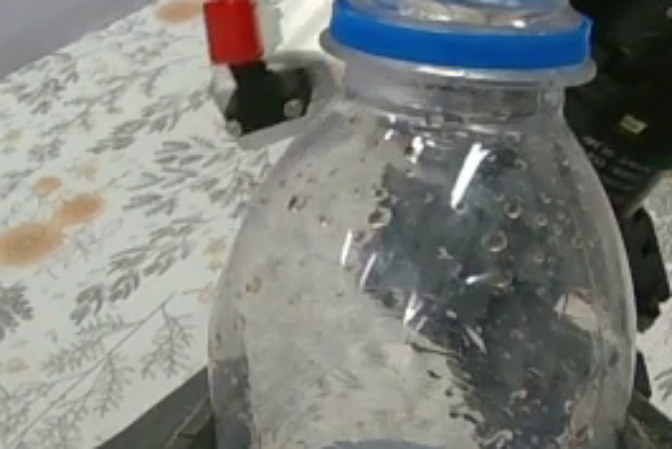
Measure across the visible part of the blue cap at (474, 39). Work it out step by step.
Actual size: about 2.9 cm
Edges: (331, 27), (588, 49)
Apparent size = sqrt((588 - 331)^2 + (49 - 27)^2) = 258 px
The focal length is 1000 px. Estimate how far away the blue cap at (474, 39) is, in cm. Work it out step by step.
Depth = focal length * actual size / apparent size = 1000 * 2.9 / 258 = 11.2 cm
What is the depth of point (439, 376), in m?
0.106
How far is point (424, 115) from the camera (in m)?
0.109
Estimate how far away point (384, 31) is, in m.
0.106
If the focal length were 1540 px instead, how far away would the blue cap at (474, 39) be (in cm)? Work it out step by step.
Depth = focal length * actual size / apparent size = 1540 * 2.9 / 258 = 17.3 cm
